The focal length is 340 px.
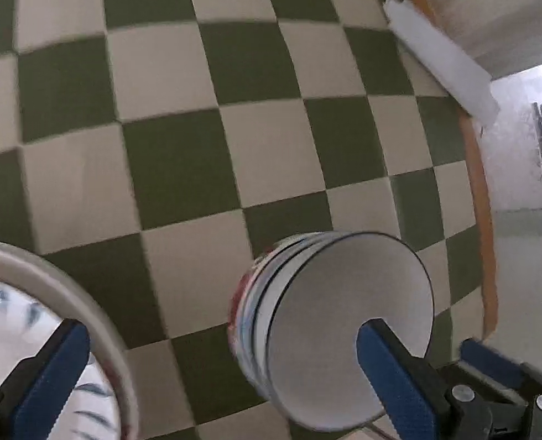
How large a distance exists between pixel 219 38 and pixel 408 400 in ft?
0.880

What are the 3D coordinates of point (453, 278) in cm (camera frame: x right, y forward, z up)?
(21.3, 35.0, -6.6)

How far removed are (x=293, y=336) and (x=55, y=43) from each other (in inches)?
10.16

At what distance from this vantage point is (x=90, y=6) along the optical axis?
203 mm

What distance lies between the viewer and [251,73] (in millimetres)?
256

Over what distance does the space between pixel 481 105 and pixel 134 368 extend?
47.7 centimetres

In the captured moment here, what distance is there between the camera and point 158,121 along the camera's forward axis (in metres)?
0.226

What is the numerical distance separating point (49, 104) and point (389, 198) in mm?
297

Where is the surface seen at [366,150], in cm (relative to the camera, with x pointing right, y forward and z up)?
(8.9, 29.9, 6.3)

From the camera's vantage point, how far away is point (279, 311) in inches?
6.15

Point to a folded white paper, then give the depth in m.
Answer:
(440, 58), 0.335 m

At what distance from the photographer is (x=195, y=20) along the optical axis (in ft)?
0.781

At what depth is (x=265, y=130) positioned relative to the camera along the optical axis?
259 millimetres

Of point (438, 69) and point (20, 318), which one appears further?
point (438, 69)

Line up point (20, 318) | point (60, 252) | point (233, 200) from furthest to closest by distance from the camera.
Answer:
1. point (233, 200)
2. point (60, 252)
3. point (20, 318)

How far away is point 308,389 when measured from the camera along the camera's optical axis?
163mm

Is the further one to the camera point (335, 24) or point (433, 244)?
point (433, 244)

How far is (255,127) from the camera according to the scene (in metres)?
0.255
